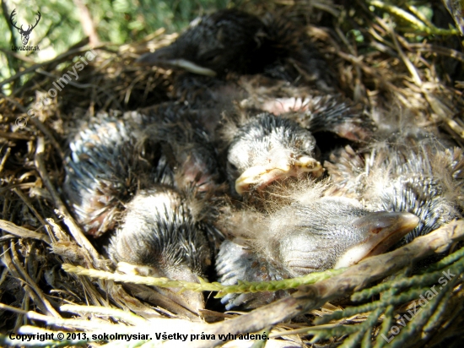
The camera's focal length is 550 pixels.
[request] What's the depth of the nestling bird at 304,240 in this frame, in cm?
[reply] Depth: 12.5 centimeters.
